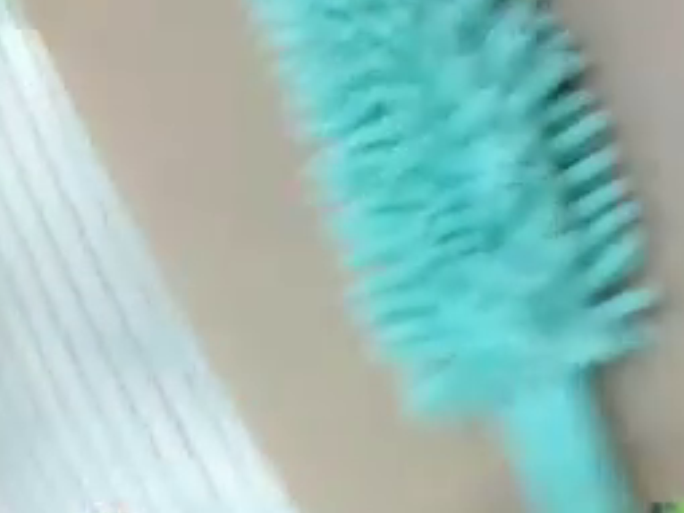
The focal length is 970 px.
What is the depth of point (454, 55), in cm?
34.2
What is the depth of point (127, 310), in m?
0.684
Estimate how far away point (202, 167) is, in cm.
45.9
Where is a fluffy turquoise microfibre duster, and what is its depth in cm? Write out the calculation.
Position in the image: (462, 149)
Edges: (346, 263), (619, 166)
Size in pixels = sqrt((619 - 346)^2 + (263 - 166)^2) = 290 px
Physical size: about 10.8 cm
Distance = focal length * physical size / size in pixels = 970 * 10.8 / 290 = 36.1 cm
